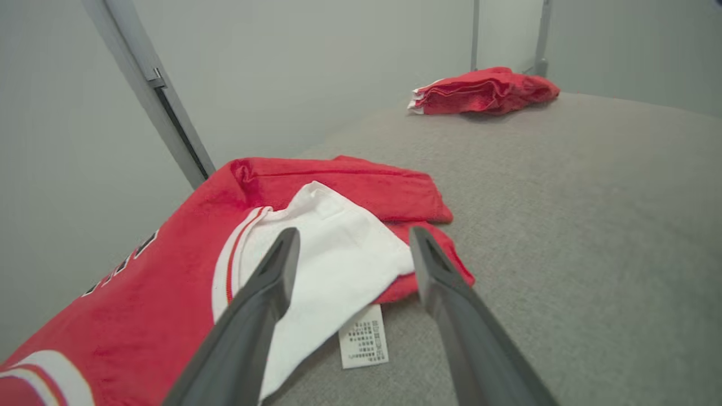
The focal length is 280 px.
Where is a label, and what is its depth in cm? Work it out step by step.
Pixel: (363, 340)
Endpoints: (338, 340), (385, 333)
Span in pixels = sqrt((385 - 338)^2 + (340 - 333)^2) = 48 px
Actual span: about 2.6 cm
Distance from the camera = focal length * actual span / span in pixels = 280 * 2.6 / 48 = 15.2 cm
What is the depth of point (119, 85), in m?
0.460
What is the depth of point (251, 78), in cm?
58.1
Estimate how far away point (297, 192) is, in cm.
21.4
